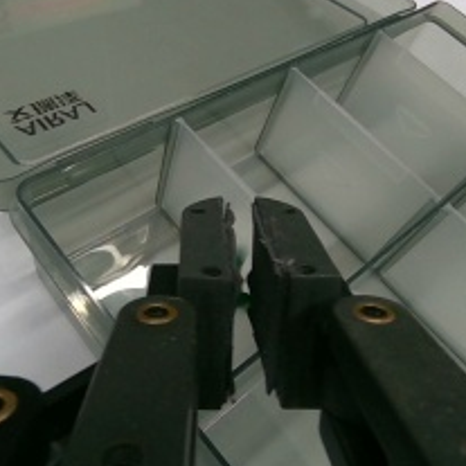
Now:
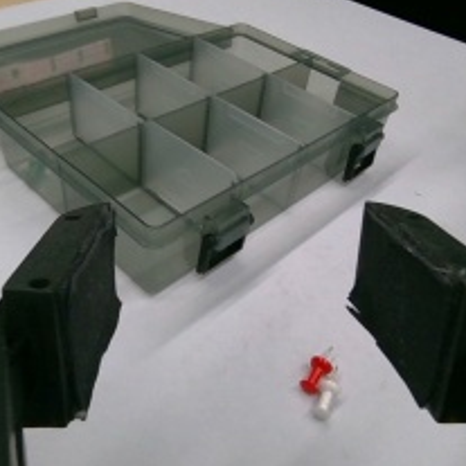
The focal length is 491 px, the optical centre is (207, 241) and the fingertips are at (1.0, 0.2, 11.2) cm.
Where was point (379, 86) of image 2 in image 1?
out of view
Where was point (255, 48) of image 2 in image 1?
[454, 51]
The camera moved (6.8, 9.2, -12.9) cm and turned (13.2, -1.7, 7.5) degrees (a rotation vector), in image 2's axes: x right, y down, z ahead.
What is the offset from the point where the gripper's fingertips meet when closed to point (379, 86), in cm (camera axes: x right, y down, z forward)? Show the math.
Same point in image 1: out of view, so can't triangulate
Depth by eye ~ 29.9 cm
Right of the camera = (x - centre x) * depth / focal length = (379 - 207) * 29.9 / 491 = 10.5 cm
Down from the camera = (y - centre y) * depth / focal length = (86 - 241) * 29.9 / 491 = -9.4 cm
Offset = (right, down, depth) - fingertips = (10.5, -9.4, 29.9) - (1.0, 0.2, 11.2) = (9.5, -9.6, 18.7) cm
Between the fingers? no
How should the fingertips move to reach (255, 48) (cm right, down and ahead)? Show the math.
Same point in image 1: (454, 51)
Lens distortion: small
With the camera's turn undone = (454, 51) rotated by (-13.2, 1.7, -7.5) degrees = (437, 141)
Disparity in x = 437 - 255 = 182 px
Pixels from centre = 437 - 207 = 230 px
Depth = (focal length * move right - pixels from centre * move ahead) / disparity = (491 * 6.8 - 230 * (-12.9)) / 182 = (3338.8 - (-2967)) / 182 = 6305.8 / 182 = 34.6 cm
Right of the camera = (x - centre x) * depth / focal length = (255 - 207) * 34.6 / 491 = 3.4 cm
Down from the camera = (y - centre y) * depth / focal length = (48 - 241) * 34.6 / 491 = -13.6 cm
Offset = (right, down, depth) - fingertips = (3.4, -13.6, 34.6) - (1.0, 0.2, 11.2) = (2.4, -13.8, 23.4) cm
Between the fingers? no
